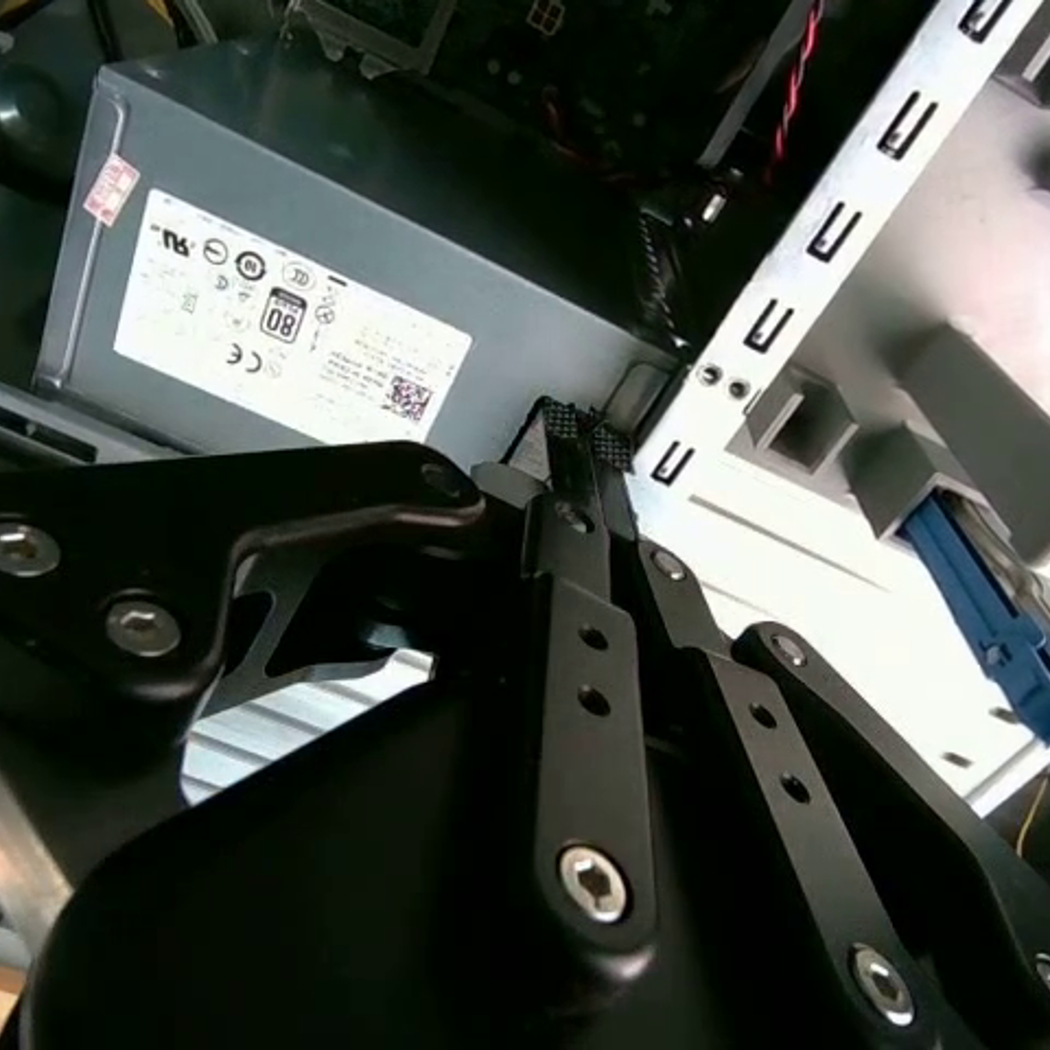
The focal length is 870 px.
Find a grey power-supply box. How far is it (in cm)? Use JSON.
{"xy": [313, 252], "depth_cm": 19.3}
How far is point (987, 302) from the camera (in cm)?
34.3
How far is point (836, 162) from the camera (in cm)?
16.3
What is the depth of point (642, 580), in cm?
12.8
